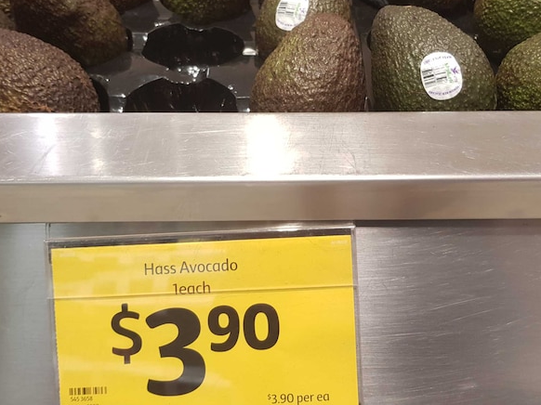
> Calculate the distance from the white sticker on avocado near (441, 76) to the spot at pixel (457, 11).
175 mm
> The white sticker on avocado near (441, 76) — depth?
504 mm
> The spot at pixel (461, 88) — depth?
502 mm
